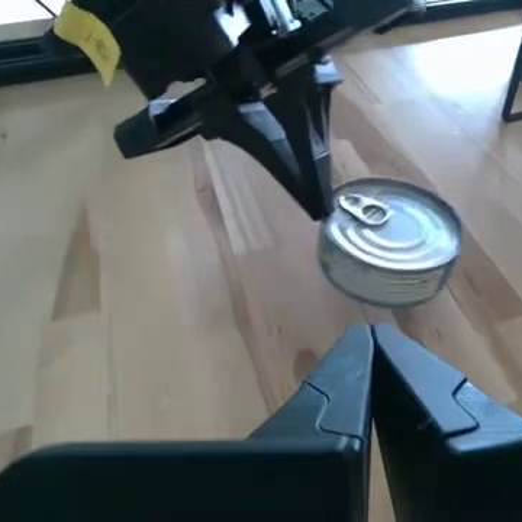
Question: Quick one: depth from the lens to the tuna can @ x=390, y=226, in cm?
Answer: Roughly 27.2 centimeters

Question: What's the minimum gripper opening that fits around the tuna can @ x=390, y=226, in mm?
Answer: Roughly 75 millimeters

